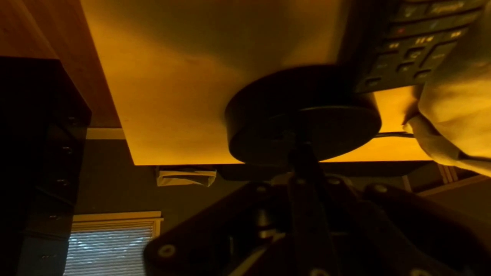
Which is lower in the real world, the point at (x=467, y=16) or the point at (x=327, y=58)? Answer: The point at (x=327, y=58).
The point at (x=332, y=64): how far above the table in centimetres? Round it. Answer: 0 cm.
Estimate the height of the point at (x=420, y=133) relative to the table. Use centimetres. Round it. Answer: 2 cm.
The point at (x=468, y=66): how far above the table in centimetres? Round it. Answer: 3 cm.
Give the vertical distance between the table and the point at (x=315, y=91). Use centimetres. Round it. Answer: 2 cm.
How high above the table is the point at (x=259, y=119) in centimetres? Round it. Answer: 3 cm.
